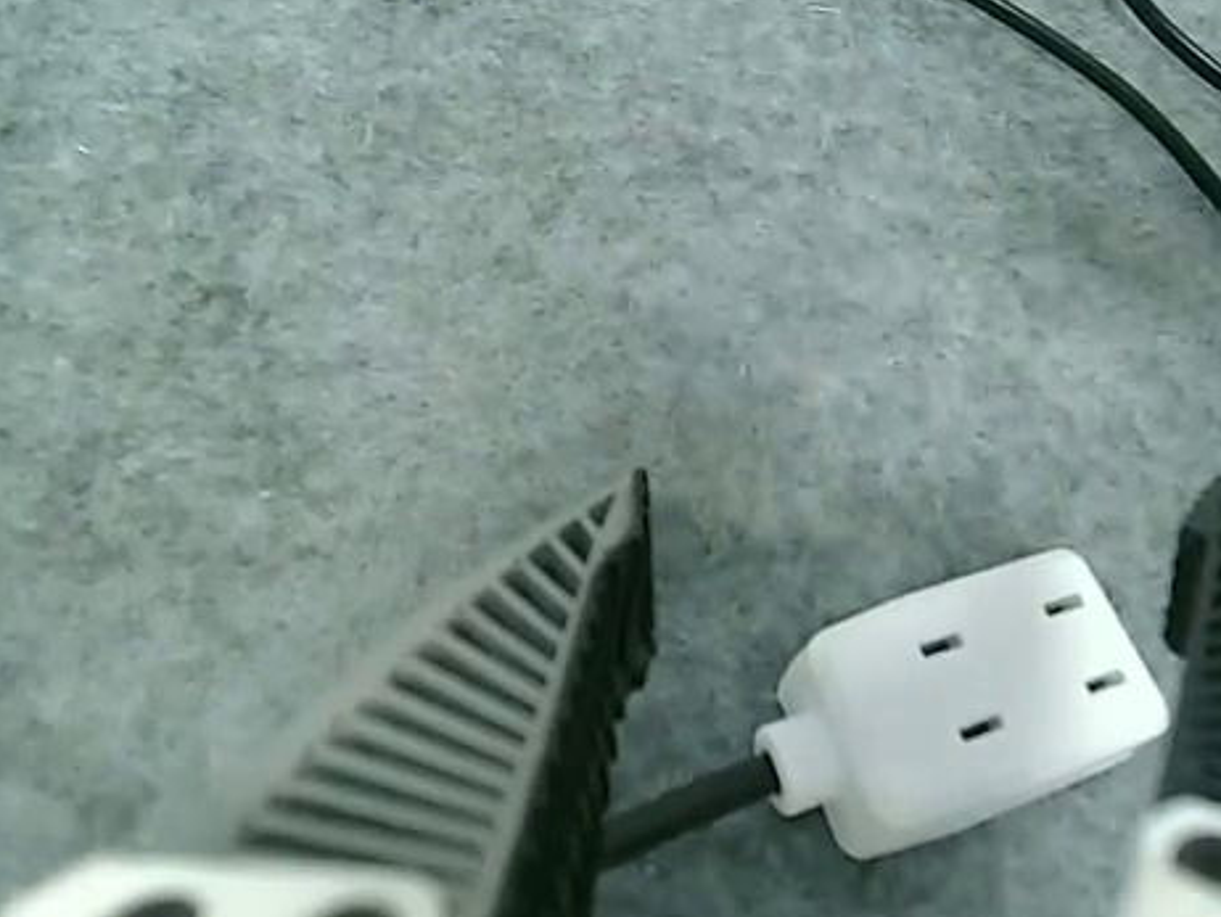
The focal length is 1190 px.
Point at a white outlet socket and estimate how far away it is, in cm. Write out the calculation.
Location: (976, 706)
Edges: (758, 784), (1128, 633)
Apparent span = √((1128 − 758)² + (784 − 633)²) = 400 px
Physical span ≈ 5.9 cm
Distance from the camera = focal length × physical span / apparent span = 1190 × 5.9 / 400 = 17.6 cm
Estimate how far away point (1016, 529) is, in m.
0.20
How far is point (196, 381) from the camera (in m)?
0.18
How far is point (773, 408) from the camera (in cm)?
20.8
